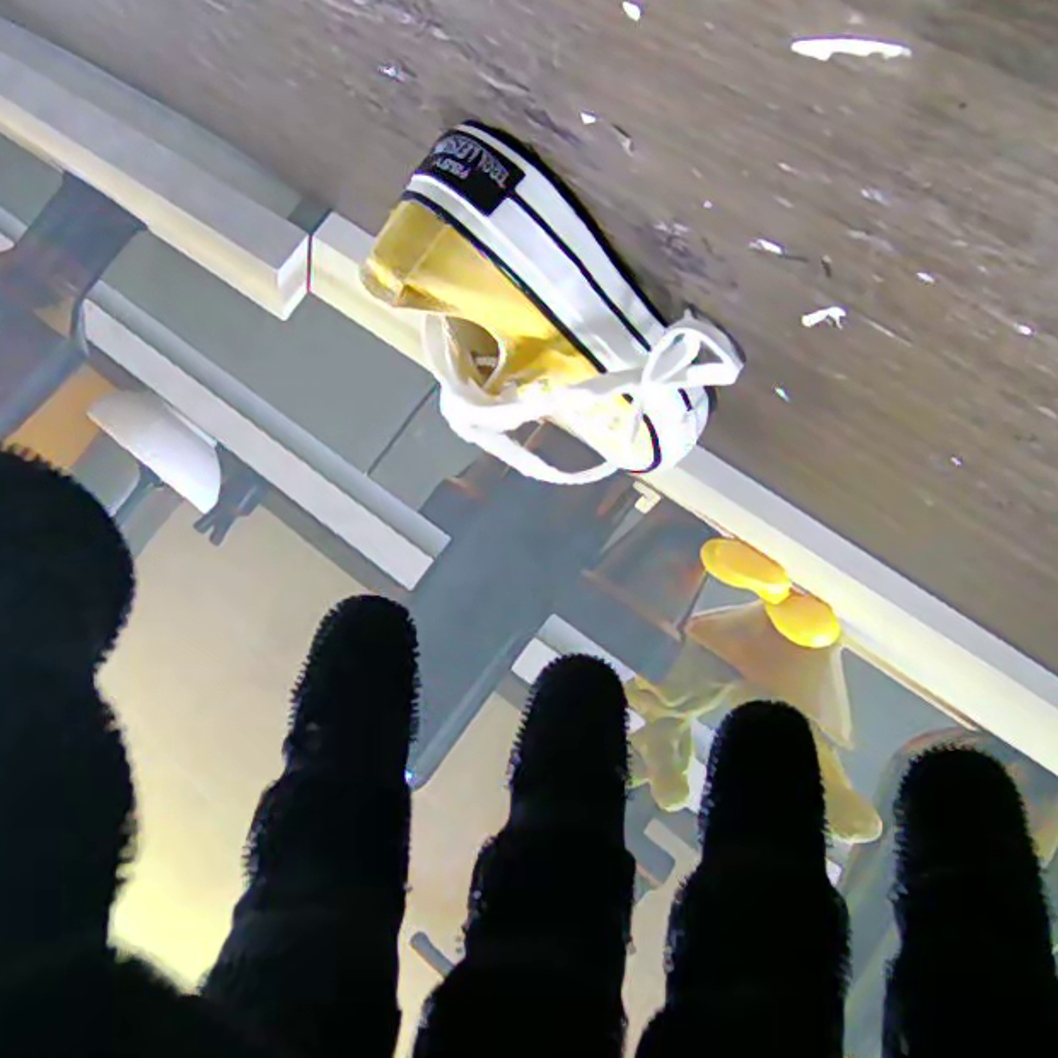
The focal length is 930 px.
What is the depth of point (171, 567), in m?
0.68
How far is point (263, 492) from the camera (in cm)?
67.2
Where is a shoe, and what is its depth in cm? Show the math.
Location: (557, 350)
Edges: (447, 419), (608, 249)
Size in the image = sqrt((608 - 447)^2 + (419 - 249)^2) = 234 px
Actual size ≈ 9.4 cm
Distance from the camera = focal length * actual size / size in the image = 930 * 9.4 / 234 = 37.4 cm
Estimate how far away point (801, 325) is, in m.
0.30
